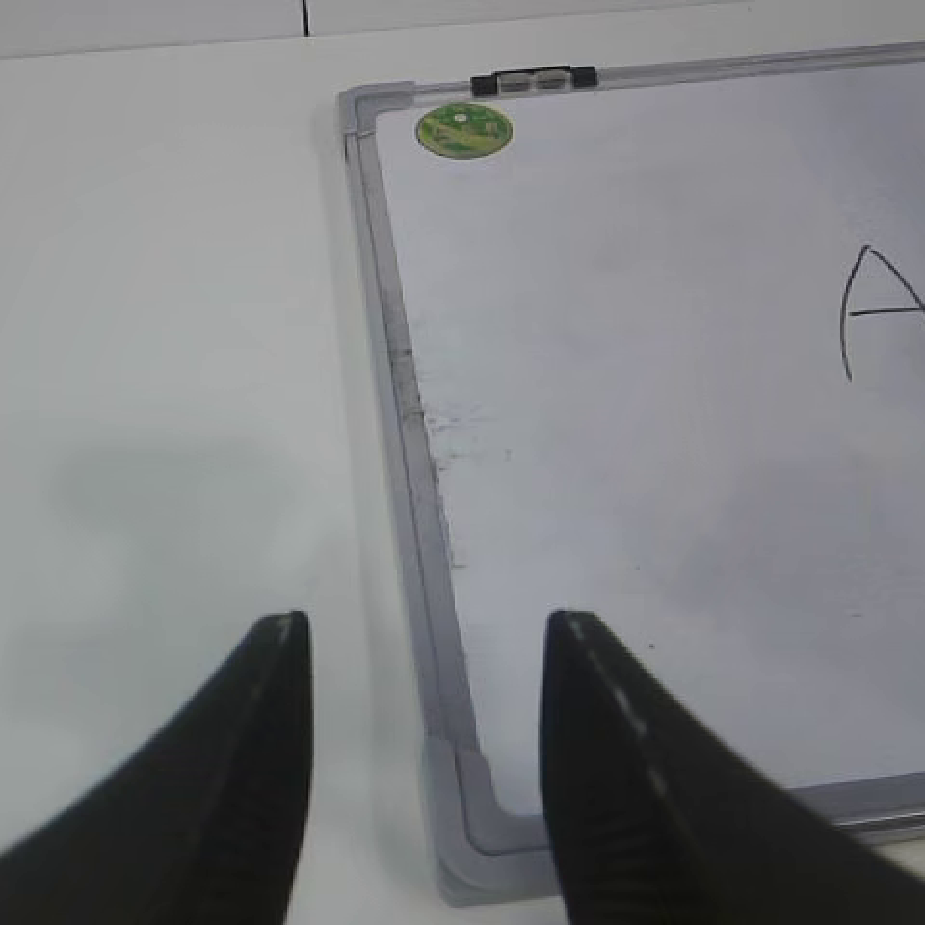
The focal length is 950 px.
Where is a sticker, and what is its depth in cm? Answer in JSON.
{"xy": [457, 130], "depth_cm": 54.3}
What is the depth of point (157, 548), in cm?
37.4
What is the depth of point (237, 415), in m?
0.417
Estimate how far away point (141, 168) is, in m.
0.536
